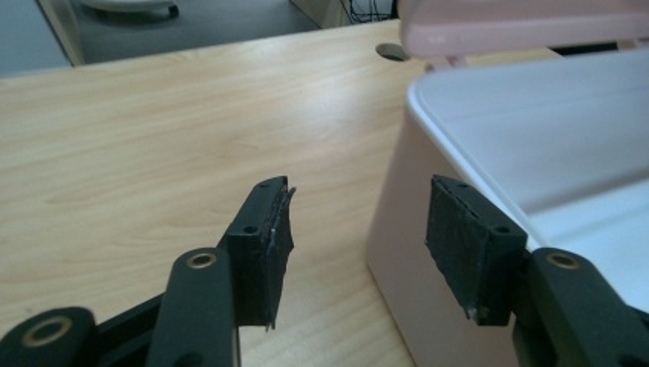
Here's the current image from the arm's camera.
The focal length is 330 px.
Operator: How far from the camera would you say the spot at pixel x=245, y=194 is? No need to be exact.
Robot: Approximately 10 in.
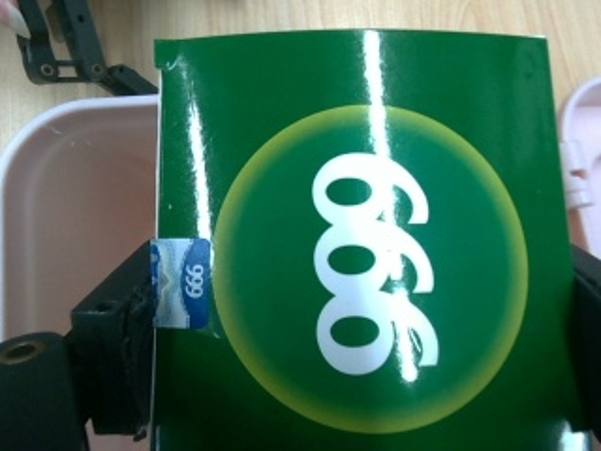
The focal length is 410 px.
Operator: How far from the camera would you say the spot at pixel x=119, y=147 is? No need to be exact.
Robot: Approximately 6 in.
